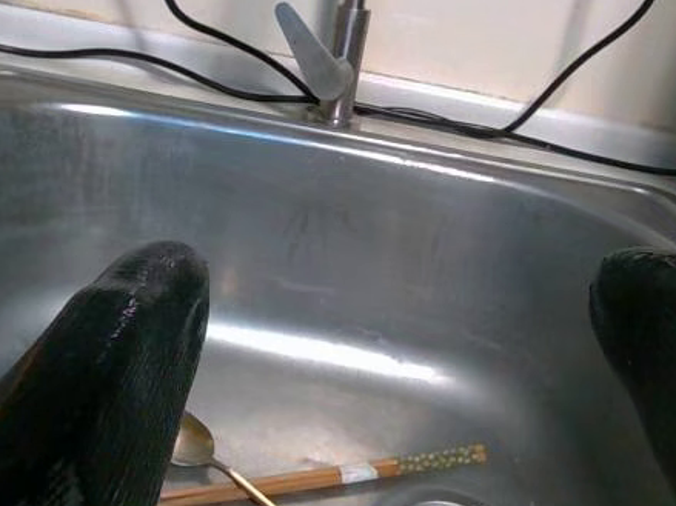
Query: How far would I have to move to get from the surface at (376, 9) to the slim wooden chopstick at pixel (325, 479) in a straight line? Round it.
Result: Roughly 37 centimeters
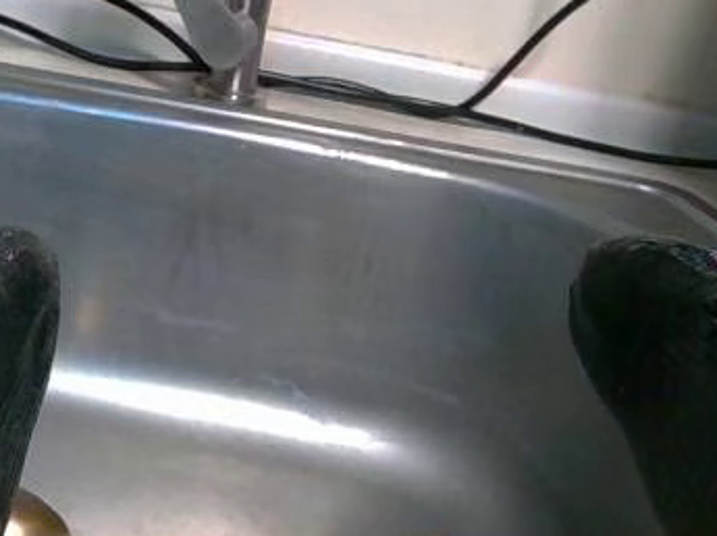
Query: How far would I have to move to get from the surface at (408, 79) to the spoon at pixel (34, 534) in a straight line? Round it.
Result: Roughly 35 centimeters
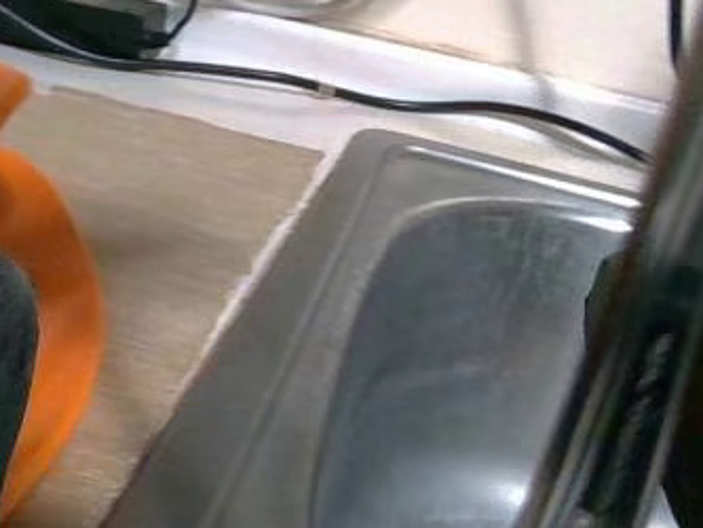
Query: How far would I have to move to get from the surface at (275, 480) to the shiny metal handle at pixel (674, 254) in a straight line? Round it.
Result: Roughly 13 centimeters
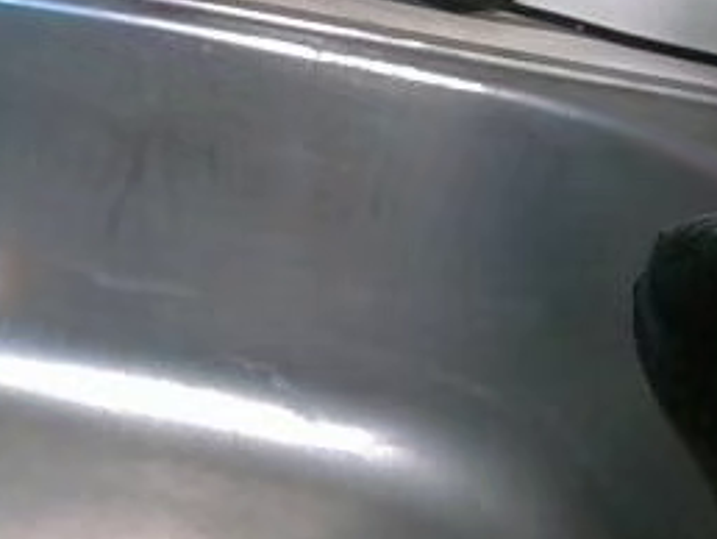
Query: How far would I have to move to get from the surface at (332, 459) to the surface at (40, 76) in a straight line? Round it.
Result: Roughly 21 centimeters
